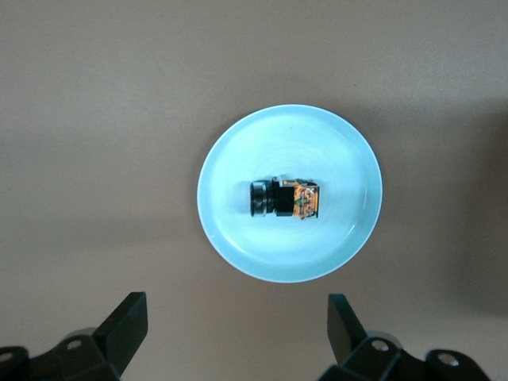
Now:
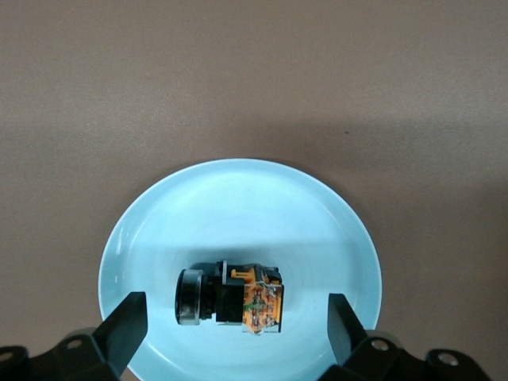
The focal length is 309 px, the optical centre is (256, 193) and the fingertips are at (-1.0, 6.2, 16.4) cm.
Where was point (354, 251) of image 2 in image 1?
[363, 165]
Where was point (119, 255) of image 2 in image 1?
[209, 178]
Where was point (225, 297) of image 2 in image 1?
[282, 195]
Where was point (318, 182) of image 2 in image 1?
[337, 118]
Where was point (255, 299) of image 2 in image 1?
[301, 196]
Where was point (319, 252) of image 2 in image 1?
[339, 167]
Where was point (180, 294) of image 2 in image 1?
[253, 195]
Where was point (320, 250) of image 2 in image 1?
[340, 166]
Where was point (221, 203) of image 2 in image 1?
[272, 138]
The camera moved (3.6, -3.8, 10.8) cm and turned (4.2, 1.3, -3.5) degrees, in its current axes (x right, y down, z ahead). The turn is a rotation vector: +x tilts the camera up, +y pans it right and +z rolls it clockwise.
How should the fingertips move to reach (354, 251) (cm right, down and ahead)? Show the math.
Same point in image 1: (363, 165)
Lens distortion: small
Corrected for the turn = (363, 165) rotated by (-4.2, -1.3, 3.5) degrees = (356, 194)
Parallax in y = 194 - 251 = -57 px
Pixels from centre = 194 - 193 = 1 px
Depth = (focal length * move down - pixels from centre * move ahead) / parallax = (309 * (-3.8) - 1 * 10.8) / (-57) = (-1174.2 - 10.8) / (-57) = -1185 / (-57) = 20.8 cm
Right of the camera = (x - centre x) * depth / focal length = (354 - 256) * 20.8 / 309 = 6.6 cm
Down from the camera = (y - centre y) * depth / focal length = (251 - 193) * 20.8 / 309 = 3.9 cm
From the fingertips = (right, down, depth) - fingertips = (6.6, 3.9, 20.8) - (-1.0, 6.2, 16.4) = (7.6, -2.3, 4.4) cm
Between the fingers? no
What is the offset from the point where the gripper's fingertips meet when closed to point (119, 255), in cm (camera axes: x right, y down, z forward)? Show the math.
Same point in image 1: (209, 178)
Lens distortion: small
Corrected for the turn = (209, 178) rotated by (-4.2, -1.3, 3.5) degrees = (202, 198)
Parallax in x = 202 - 119 = 83 px
Pixels from centre = 202 - 256 = -54 px
Depth = (focal length * move right - pixels from centre * move ahead) / parallax = (309 * 3.6 - (-54) * 10.8) / 83 = (1112.4 - (-583.2)) / 83 = 1695.6 / 83 = 20.4 cm
Right of the camera = (x - centre x) * depth / focal length = (119 - 256) * 20.4 / 309 = -9.0 cm
Down from the camera = (y - centre y) * depth / focal length = (255 - 193) * 20.4 / 309 = 4.1 cm
From the fingertips = (right, down, depth) - fingertips = (-9.0, 4.1, 20.4) - (-1.0, 6.2, 16.4) = (-8.0, -2.1, 4.0) cm
Between the fingers? no
